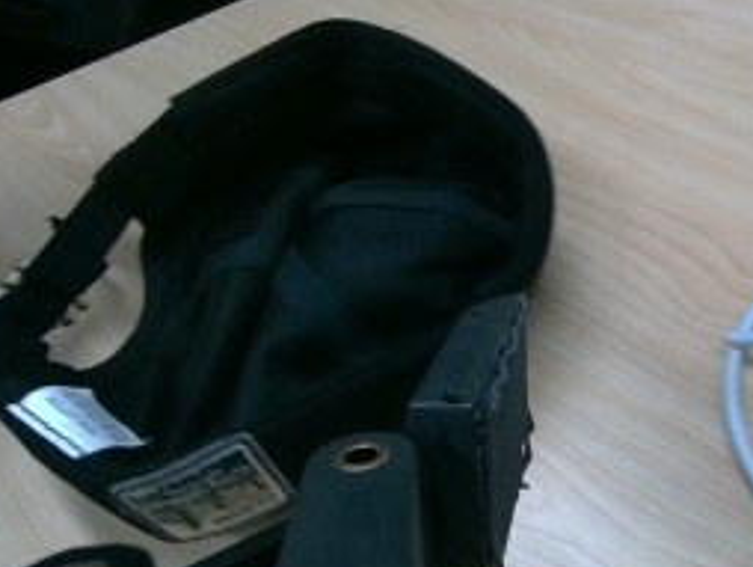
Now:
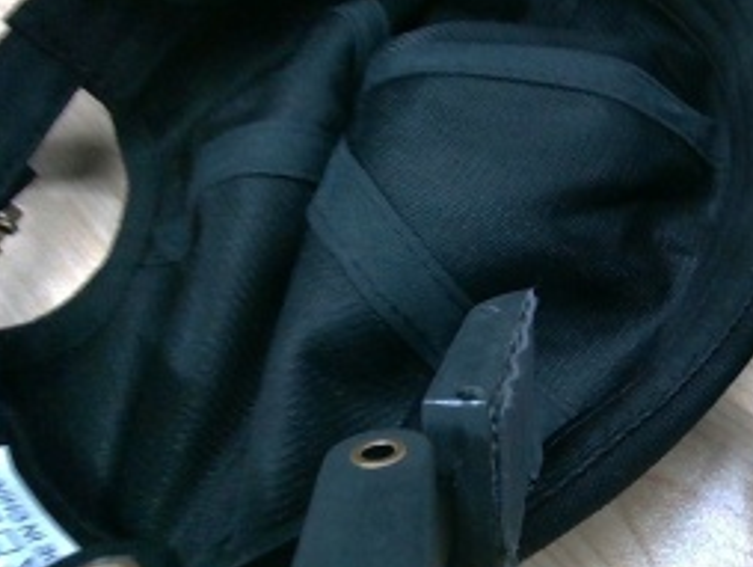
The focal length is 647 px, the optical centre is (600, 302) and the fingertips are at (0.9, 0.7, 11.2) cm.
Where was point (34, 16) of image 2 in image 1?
[110, 173]
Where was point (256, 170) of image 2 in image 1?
[241, 265]
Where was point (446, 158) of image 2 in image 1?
[354, 250]
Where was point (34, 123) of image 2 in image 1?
[103, 242]
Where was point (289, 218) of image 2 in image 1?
[257, 292]
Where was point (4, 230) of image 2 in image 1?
[79, 307]
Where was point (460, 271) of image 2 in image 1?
[361, 312]
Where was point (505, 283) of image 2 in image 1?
[386, 317]
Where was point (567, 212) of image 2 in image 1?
[424, 276]
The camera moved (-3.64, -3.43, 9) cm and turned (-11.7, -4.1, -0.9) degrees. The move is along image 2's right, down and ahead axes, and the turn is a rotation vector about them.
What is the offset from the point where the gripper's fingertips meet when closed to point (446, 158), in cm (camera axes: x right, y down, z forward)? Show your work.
Match in image 1: (354, 250)
Lens distortion: small
Without the rotation = (354, 250) rotated by (11.7, 4.1, 0.9) degrees = (399, 112)
Disparity in x = 399 - 446 = -47 px
Pixels from centre = 399 - 600 = -201 px
Depth = (focal length × move right - pixels from centre × move ahead) / disparity = (647 × (-3.64) - (-201) × 9) / (-47) = (-2355.08 - (-1809)) / (-47) = -546.08 / (-47) = 11.6 cm
Right of the camera = (x - centre x) × depth / focal length = (446 - 600) × 11.6 / 647 = -2.8 cm
Down from the camera = (y - centre y) × depth / focal length = (158 - 302) × 11.6 / 647 = -2.6 cm
Offset = (right, down, depth) - fingertips = (-2.8, -2.6, 11.6) - (0.9, 0.7, 11.2) = (-3.7, -3.3, 0.4) cm
Would the fingertips close on that exact spot? no
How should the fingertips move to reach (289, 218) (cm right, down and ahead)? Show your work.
Match in image 1: (257, 292)
Lens distortion: small
Without the rotation = (257, 292) rotated by (11.7, 4.1, 0.9) degrees = (308, 155)
Disparity in y = 155 - 218 = -63 px
Pixels from centre = 155 - 302 = -147 px
Depth = (focal length × move down - pixels from centre × move ahead) / disparity = (647 × (-3.43) - (-147) × 9) / (-63) = (-2219.21 - (-1323)) / (-63) = -896.21 / (-63) = 14.2 cm
Right of the camera = (x - centre x) × depth / focal length = (289 - 600) × 14.2 / 647 = -6.8 cm
Down from the camera = (y - centre y) × depth / focal length = (218 - 302) × 14.2 / 647 = -1.8 cm
Offset = (right, down, depth) - fingertips = (-6.8, -1.8, 14.2) - (0.9, 0.7, 11.2) = (-7.7, -2.5, 3.0) cm
Would the fingertips close on that exact spot? no
